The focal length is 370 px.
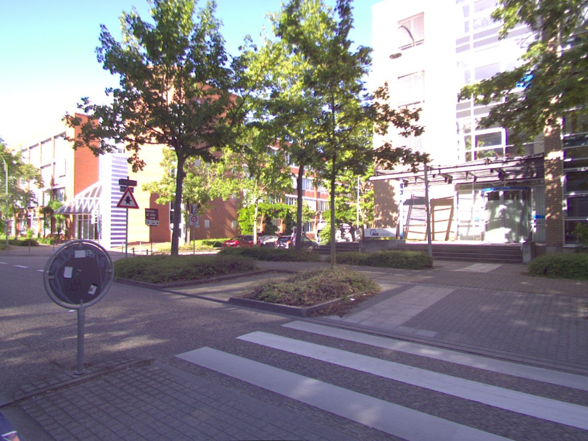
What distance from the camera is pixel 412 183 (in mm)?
24080

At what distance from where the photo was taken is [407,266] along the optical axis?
12695 mm

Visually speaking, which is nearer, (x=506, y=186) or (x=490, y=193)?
(x=490, y=193)

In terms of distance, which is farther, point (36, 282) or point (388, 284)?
point (36, 282)

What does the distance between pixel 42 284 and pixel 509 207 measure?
20.4 metres

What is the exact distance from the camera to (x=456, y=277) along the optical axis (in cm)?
1084

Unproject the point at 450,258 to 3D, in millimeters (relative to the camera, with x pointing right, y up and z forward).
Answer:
(6641, -1571, 16095)

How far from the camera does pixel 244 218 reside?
1854 inches

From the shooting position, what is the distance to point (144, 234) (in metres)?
38.8

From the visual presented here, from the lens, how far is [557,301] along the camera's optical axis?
7.59 meters

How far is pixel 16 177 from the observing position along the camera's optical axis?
33571mm

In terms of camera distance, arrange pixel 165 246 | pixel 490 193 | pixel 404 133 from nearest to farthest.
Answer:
pixel 404 133 < pixel 490 193 < pixel 165 246

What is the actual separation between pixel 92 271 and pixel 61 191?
35.3m

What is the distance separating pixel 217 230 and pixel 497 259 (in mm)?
34983

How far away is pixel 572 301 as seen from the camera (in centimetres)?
746

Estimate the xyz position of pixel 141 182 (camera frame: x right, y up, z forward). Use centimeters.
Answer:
(-1661, 406, 3885)

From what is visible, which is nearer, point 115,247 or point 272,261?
point 272,261

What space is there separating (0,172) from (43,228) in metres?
11.4

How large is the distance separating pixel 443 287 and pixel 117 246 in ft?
104

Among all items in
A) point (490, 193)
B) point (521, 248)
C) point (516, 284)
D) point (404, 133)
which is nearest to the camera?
point (404, 133)

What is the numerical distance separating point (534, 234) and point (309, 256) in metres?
11.9

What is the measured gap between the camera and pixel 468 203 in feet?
70.1

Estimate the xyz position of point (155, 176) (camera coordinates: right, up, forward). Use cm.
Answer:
(-1512, 466, 3908)
